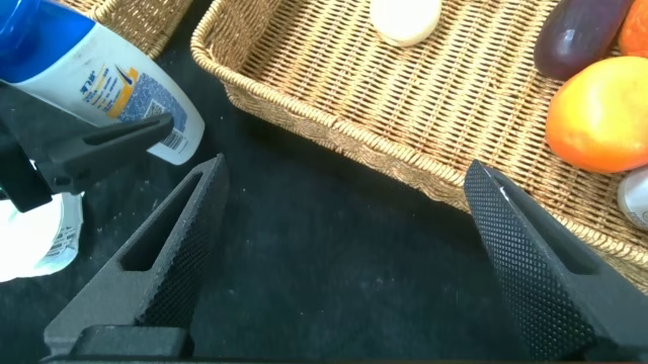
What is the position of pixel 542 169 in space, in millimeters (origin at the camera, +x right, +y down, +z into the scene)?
(169, -13, 249)

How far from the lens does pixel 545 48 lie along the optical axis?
23.5 cm

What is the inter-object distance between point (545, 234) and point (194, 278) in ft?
0.316

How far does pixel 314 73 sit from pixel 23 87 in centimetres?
20.2

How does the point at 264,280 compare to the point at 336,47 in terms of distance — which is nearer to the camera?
the point at 264,280

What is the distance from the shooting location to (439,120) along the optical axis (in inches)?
10.64

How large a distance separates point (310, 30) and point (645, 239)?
312 millimetres

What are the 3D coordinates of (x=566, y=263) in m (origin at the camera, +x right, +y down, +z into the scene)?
(0.060, 0.019, 0.080)

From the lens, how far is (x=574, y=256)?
0.079 meters

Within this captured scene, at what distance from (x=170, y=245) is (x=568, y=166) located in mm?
280

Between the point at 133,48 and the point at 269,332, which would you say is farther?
the point at 269,332

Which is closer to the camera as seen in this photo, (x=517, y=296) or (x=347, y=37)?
(x=517, y=296)

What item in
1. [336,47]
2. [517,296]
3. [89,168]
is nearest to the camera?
[517,296]

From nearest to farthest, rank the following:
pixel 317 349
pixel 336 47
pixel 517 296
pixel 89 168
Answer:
pixel 517 296 → pixel 89 168 → pixel 317 349 → pixel 336 47

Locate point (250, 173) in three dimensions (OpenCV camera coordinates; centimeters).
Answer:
(-6.3, -1.1, 29.0)

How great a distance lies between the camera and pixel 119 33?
29.4 centimetres

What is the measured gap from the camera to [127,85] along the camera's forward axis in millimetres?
210

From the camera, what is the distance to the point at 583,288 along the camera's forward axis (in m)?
0.069

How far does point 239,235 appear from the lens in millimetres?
279

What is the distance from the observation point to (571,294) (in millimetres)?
67

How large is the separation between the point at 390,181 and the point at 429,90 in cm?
8.6

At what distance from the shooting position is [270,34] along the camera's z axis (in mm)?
311

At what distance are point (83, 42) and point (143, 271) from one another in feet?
0.527
